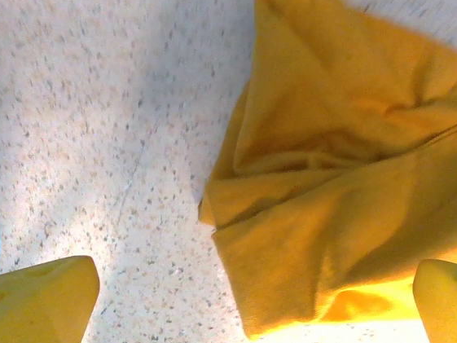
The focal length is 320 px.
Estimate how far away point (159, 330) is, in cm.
22.7
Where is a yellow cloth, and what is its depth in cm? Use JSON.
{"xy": [362, 167], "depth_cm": 17.9}
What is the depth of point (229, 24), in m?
0.201
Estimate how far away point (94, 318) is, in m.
0.234
